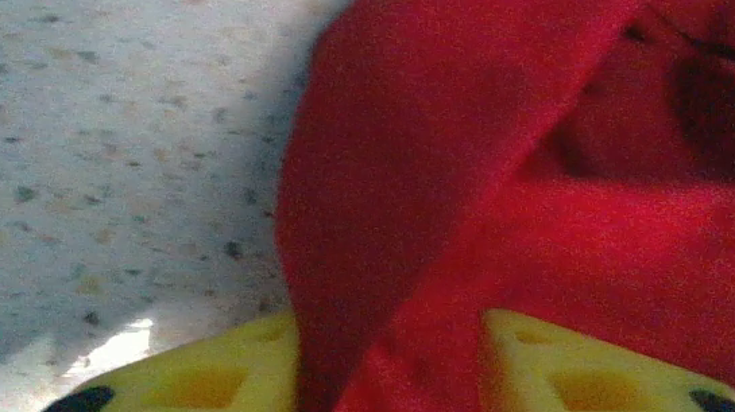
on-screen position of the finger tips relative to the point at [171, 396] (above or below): Above.
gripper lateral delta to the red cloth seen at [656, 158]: Right by 88 millimeters.
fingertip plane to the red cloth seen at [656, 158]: 91 millimeters.
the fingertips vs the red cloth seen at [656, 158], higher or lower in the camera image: Lower.
